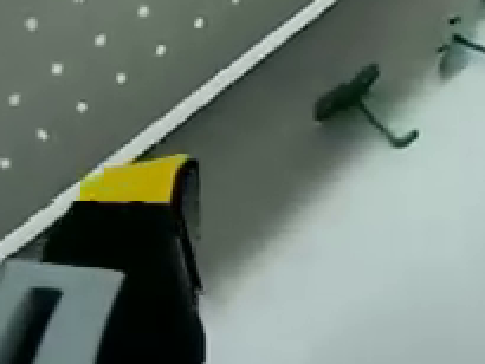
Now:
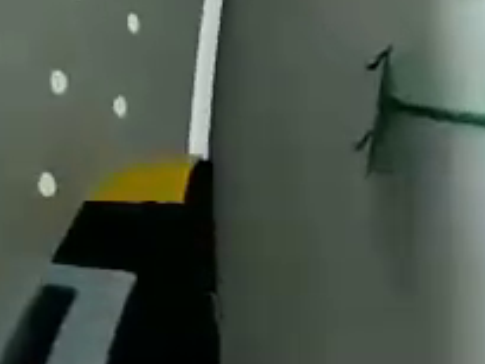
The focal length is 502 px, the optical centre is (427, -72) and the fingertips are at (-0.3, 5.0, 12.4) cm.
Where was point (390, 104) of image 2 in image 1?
[356, 98]
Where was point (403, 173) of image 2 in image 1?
[334, 136]
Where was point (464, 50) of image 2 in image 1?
[413, 103]
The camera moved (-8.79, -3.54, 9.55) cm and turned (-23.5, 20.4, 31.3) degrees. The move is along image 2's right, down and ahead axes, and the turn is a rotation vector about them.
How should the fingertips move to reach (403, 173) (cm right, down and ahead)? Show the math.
Match in image 1: (334, 136)
Lens distortion: large, but it has little effect on this depth
Corrected for the turn = (334, 136) rotated by (23.5, -20.4, -31.3) degrees = (228, 2)
Disparity in x = 228 - 403 = -175 px
Pixels from centre = 228 - 427 = -199 px
Depth = (focal length * move right - pixels from centre * move ahead) / disparity = (502 * (-8.79) - (-199) * 9.55) / (-175) = (-4412.58 - (-1900.45)) / (-175) = -2512.13 / (-175) = 14.4 cm
Right of the camera ~ -0.8 cm
Down from the camera ~ 7.8 cm
Offset = (right, down, depth) - fingertips = (-0.8, 7.8, 14.4) - (-0.3, 5.0, 12.4) = (-0.5, 2.8, 2.0) cm
Is that point where the fingertips would close? no
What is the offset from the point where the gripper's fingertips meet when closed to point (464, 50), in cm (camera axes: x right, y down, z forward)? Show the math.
Match in image 1: (413, 103)
Lens distortion: small
Corrected for the turn = (413, 103) rotated by (23.5, -20.4, -31.3) degrees = (277, -68)
Disparity in x = 277 - 464 = -187 px
Pixels from centre = 277 - 427 = -150 px
Depth = (focal length * move right - pixels from centre * move ahead) / disparity = (502 * (-8.79) - (-150) * 9.55) / (-187) = (-4412.58 - (-1432.5)) / (-187) = -2980.08 / (-187) = 15.9 cm
Right of the camera = (x - centre x) * depth / focal length = (464 - 427) * 15.9 / 502 = 1.2 cm
Down from the camera = (y - centre y) * depth / focal length = (50 - (-72)) * 15.9 / 502 = 3.9 cm
Offset = (right, down, depth) - fingertips = (1.2, 3.9, 15.9) - (-0.3, 5.0, 12.4) = (1.5, -1.1, 3.5) cm
Is that point where the fingertips would close? no
